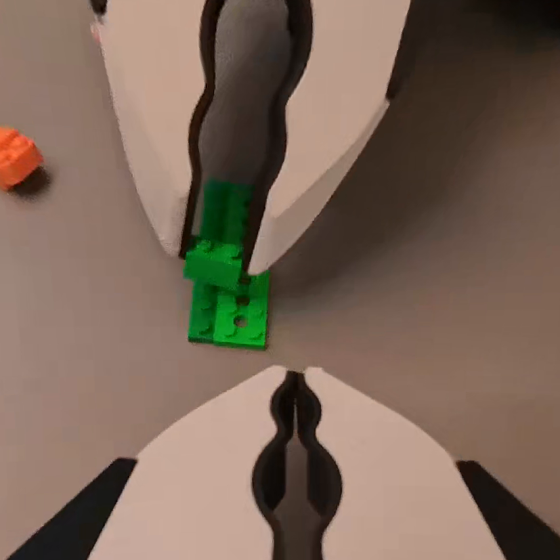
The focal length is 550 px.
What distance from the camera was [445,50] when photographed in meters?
0.28

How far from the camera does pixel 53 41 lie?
243mm

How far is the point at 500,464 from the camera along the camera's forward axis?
0.527 feet

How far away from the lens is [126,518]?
7.8 centimetres

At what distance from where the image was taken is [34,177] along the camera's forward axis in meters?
0.20

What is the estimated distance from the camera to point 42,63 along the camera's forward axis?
235 millimetres
